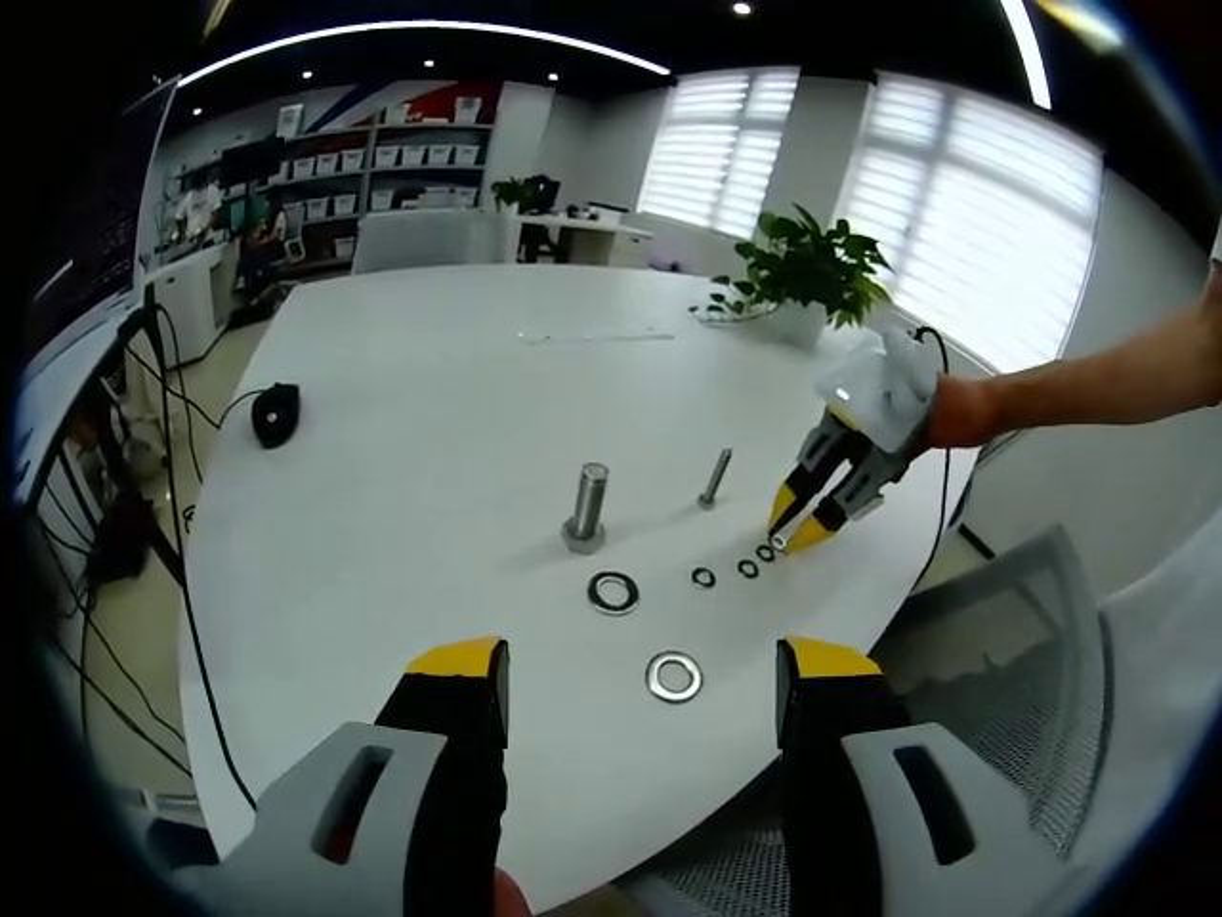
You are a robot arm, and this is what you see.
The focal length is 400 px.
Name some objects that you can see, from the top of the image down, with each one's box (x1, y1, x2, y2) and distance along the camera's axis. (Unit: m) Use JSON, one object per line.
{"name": "green potted plant", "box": [701, 204, 890, 348], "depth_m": 0.851}
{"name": "white office chair", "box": [351, 210, 516, 275], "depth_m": 0.824}

